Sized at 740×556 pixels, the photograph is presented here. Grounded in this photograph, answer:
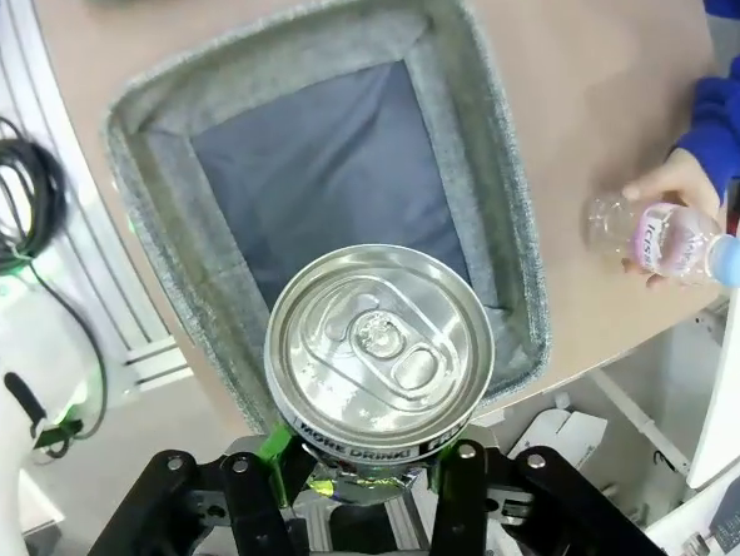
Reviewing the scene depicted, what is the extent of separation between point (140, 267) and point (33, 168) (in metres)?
0.211

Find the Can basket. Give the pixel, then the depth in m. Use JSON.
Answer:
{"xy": [497, 165], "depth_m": 0.281}

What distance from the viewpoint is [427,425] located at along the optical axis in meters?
0.103

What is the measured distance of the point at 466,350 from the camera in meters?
0.110

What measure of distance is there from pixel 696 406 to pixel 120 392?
2.043m

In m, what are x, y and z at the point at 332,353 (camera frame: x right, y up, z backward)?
(-0.009, -0.019, -0.110)

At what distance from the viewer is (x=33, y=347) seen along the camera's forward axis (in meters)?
0.367

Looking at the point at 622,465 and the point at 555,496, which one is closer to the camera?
the point at 555,496

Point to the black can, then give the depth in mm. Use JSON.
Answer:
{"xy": [378, 355], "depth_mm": 109}

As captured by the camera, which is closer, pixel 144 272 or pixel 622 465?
pixel 144 272

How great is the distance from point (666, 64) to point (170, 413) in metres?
1.508

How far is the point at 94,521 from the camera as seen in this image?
4.722ft

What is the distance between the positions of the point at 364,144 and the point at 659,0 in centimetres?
32.8

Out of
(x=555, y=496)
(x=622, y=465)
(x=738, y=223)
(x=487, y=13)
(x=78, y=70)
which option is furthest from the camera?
(x=622, y=465)

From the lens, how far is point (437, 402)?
10.5 centimetres

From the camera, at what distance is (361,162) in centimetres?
31.9

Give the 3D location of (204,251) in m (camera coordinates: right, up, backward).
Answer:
(-0.121, 0.020, -0.318)

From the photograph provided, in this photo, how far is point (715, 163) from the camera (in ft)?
0.948

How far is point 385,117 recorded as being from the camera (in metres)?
0.309
